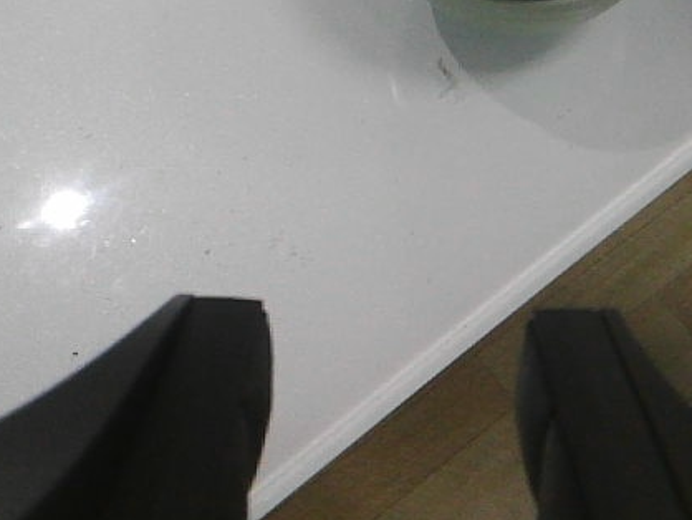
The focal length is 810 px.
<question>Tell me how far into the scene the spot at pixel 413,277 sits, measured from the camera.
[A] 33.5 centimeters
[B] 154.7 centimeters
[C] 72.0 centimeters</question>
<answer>A</answer>
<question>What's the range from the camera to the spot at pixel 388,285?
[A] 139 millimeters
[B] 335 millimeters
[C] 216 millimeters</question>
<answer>B</answer>
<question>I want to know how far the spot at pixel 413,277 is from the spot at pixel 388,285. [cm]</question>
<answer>1.1 centimeters</answer>
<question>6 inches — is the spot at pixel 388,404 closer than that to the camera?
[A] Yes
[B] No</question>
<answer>B</answer>
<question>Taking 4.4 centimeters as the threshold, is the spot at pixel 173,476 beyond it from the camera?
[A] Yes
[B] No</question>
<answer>A</answer>
